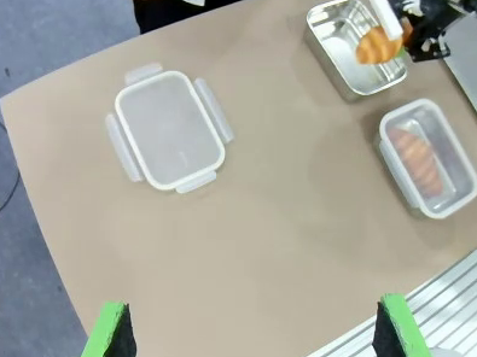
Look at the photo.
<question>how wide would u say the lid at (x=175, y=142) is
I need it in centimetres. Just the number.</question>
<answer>13.1</answer>
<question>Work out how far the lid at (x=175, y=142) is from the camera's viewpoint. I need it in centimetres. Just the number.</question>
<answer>67.6</answer>
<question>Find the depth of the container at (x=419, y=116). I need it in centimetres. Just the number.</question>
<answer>73.5</answer>
